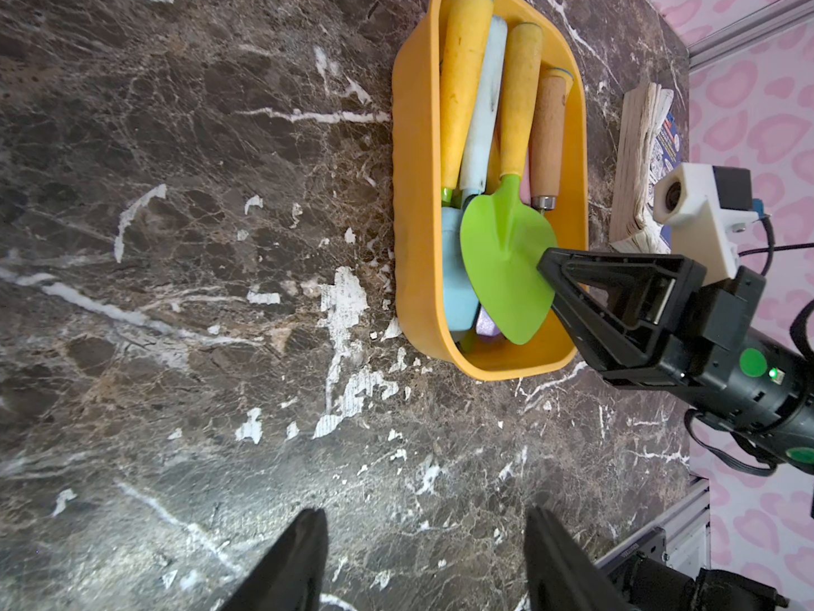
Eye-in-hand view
does the gripper's pointing line pass within 1 inch of the shovel at (506, 235)
no

